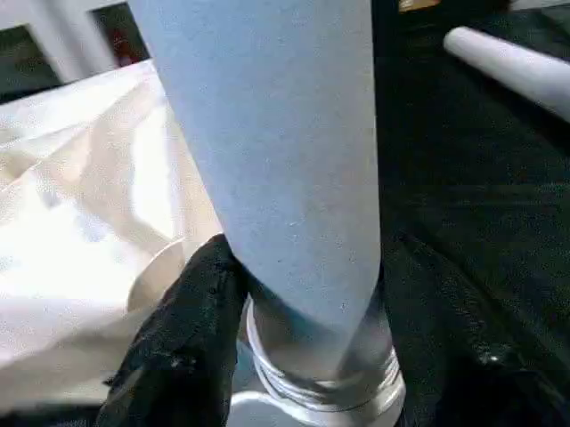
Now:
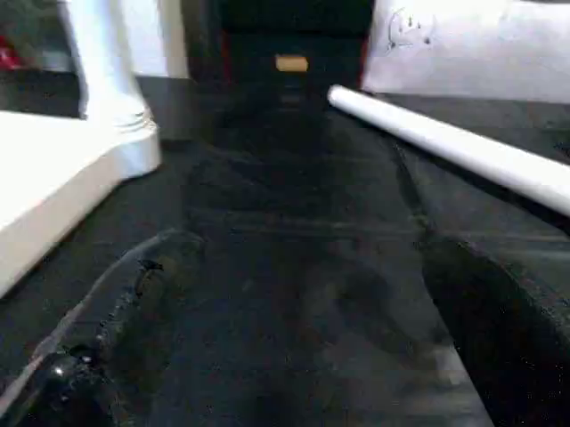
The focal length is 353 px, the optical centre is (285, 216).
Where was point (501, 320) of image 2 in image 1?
on the gripper
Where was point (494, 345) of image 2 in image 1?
on the gripper
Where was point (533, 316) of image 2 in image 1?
on the gripper
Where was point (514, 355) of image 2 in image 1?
on the gripper
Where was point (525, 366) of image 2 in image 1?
on the gripper
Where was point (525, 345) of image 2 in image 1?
on the gripper
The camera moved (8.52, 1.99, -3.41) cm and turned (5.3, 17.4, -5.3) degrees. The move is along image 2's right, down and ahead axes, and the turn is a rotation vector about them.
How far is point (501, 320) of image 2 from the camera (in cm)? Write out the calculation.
Match in image 1: it moves with the camera, so can't triangulate
Depth by eye: about 7.4 cm
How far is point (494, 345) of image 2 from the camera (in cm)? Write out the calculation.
Match in image 1: it moves with the camera, so can't triangulate
Depth by eye: about 7.6 cm
